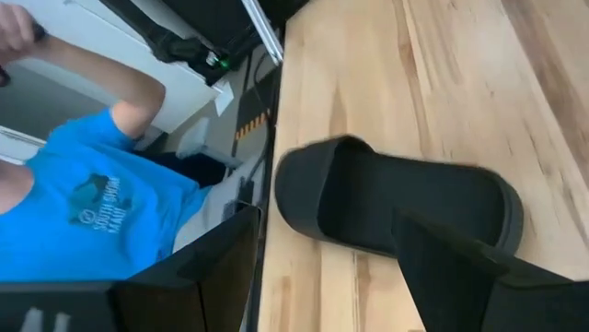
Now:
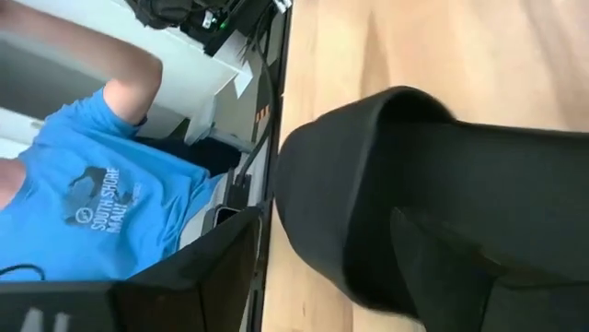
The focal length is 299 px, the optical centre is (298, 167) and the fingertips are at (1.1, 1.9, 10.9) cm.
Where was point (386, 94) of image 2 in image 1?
[338, 139]
